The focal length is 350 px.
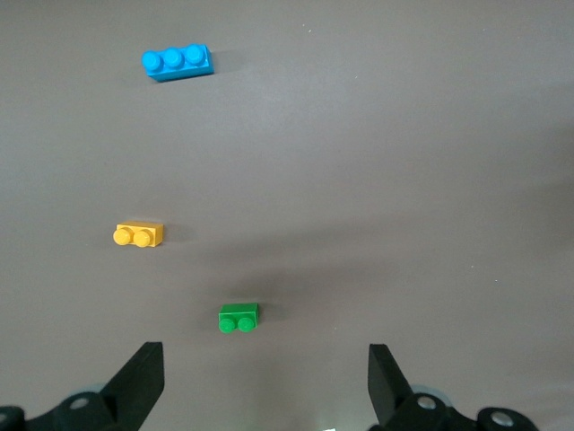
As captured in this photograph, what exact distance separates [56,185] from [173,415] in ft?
1.548

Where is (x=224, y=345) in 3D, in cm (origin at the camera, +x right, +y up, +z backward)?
(-11.9, -23.1, -63.6)

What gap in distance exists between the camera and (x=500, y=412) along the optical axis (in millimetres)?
102

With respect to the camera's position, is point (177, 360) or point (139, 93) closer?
point (139, 93)

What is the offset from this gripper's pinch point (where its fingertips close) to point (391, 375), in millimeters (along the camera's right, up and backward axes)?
(47, 5, 39)

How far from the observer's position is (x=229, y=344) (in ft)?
2.087

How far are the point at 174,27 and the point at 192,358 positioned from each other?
0.567 meters

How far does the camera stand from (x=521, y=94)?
0.560 metres

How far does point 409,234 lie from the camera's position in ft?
1.971

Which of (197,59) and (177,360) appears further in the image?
(177,360)

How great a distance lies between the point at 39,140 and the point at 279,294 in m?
0.476

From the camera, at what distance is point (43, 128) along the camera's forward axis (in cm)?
56.3

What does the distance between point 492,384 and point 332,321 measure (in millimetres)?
336

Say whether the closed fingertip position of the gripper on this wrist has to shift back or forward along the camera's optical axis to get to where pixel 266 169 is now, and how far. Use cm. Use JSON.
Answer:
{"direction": "forward", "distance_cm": 41.5}

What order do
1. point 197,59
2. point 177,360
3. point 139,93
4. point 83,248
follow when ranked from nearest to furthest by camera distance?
point 197,59 → point 139,93 → point 83,248 → point 177,360

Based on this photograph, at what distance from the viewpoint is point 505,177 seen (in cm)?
58.4

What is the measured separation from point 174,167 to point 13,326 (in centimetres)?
41.9

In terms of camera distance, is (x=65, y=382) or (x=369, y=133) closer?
(x=369, y=133)

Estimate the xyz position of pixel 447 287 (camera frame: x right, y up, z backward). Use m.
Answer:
(0.281, -0.122, -0.619)

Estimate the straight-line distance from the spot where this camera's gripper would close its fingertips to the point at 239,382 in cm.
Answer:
55.1

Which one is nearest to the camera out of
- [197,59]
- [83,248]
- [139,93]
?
[197,59]

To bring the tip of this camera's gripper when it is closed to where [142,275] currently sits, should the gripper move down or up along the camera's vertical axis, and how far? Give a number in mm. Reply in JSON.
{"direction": "down", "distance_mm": 36}

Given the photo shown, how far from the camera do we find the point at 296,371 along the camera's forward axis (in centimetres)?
64.7

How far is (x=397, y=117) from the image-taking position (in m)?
0.565

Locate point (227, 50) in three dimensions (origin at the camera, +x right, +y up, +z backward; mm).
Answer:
(-98, 266, -545)

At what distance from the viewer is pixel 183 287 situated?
2.020 ft

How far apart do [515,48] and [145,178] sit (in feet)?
2.077
